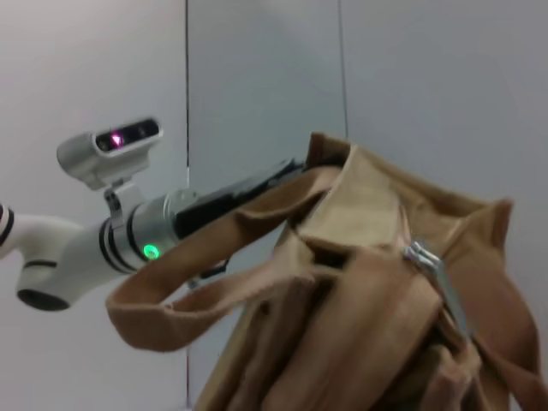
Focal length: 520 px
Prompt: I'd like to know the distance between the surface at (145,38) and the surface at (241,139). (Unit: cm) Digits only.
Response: 28.7

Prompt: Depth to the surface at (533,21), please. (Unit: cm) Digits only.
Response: 63.3

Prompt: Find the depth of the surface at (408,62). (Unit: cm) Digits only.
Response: 74.3

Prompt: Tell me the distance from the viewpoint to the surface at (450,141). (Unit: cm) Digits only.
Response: 68.7

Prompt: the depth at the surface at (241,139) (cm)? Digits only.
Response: 96.3

